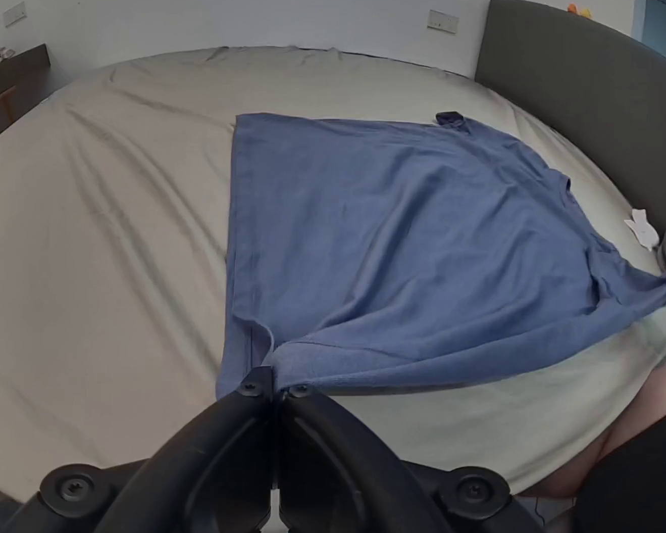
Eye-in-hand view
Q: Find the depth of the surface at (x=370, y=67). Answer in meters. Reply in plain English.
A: The camera is 0.925 metres from the surface at (x=370, y=67).
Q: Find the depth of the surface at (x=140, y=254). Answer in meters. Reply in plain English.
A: The camera is 0.241 metres from the surface at (x=140, y=254).
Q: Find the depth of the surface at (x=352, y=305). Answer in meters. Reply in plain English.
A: The camera is 0.239 metres from the surface at (x=352, y=305).
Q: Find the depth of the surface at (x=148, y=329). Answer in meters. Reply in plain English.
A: The camera is 0.199 metres from the surface at (x=148, y=329).
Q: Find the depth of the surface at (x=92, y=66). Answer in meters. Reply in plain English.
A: The camera is 0.812 metres from the surface at (x=92, y=66).
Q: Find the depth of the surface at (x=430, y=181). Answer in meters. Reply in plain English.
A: The camera is 0.390 metres from the surface at (x=430, y=181).
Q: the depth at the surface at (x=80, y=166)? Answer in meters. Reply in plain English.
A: Close to 0.318 metres.
